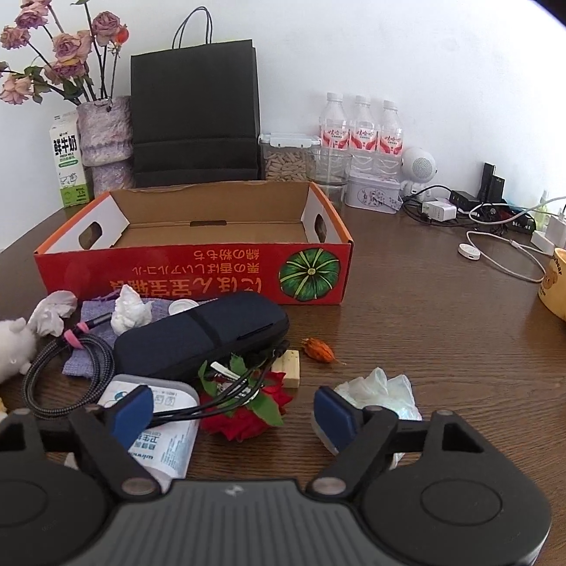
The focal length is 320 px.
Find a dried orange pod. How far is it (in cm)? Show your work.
Position in the image: (315, 348)
Edge pixels: (302, 341), (339, 363)
Apparent size = √((339 - 302)² + (363 - 341)²) = 43 px
True size ≈ 3.7 cm
Depth = focal length × true size / apparent size = 320 × 3.7 / 43 = 27.5 cm
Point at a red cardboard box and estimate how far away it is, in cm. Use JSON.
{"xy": [233, 256], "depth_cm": 28.6}
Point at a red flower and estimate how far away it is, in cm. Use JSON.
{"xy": [238, 427], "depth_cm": 18.4}
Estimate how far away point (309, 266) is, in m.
0.293
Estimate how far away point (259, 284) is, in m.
0.306
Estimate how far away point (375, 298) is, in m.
0.331
